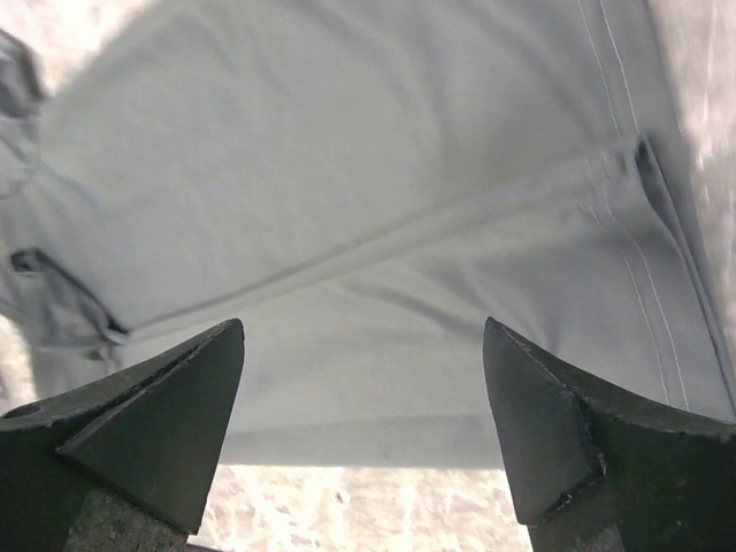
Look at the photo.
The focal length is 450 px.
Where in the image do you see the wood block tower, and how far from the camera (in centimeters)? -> no wood block tower visible
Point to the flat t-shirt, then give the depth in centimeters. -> x=346, y=173, 23.3 centimetres
